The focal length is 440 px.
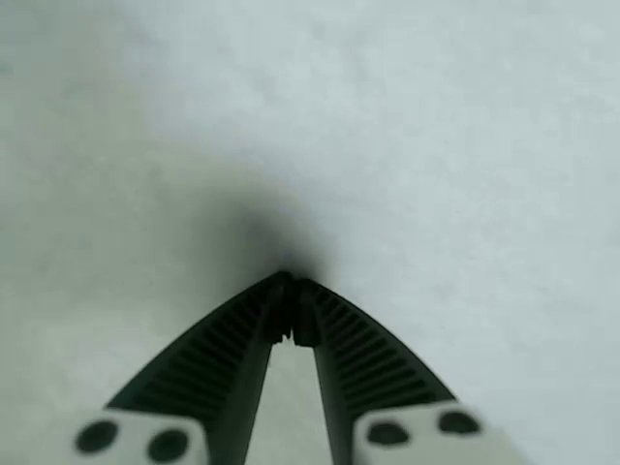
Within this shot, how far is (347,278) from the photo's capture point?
0.15 meters

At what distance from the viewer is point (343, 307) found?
114 millimetres

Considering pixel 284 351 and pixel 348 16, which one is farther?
pixel 284 351

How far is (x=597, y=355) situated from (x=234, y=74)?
155 mm

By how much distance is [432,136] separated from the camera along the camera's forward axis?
0.12 meters

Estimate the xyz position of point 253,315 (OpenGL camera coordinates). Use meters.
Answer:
(-0.013, -0.023, -0.112)

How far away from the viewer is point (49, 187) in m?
0.13

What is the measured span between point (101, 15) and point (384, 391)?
0.354ft

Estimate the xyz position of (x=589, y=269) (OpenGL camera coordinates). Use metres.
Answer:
(0.090, -0.014, -0.139)

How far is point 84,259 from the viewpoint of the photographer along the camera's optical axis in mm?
144

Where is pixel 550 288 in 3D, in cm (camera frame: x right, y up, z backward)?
(8.0, -2.0, -14.4)

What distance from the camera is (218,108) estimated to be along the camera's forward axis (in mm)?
118

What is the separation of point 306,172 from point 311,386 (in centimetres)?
7.9

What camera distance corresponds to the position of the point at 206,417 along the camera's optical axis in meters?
0.08

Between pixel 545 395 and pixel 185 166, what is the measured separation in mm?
157

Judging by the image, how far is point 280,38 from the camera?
0.360 feet

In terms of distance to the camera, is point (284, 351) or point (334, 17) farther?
point (284, 351)

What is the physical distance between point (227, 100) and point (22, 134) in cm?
5.9

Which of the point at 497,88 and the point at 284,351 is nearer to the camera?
the point at 497,88

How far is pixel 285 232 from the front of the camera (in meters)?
0.14

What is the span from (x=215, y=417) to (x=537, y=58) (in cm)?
11.1
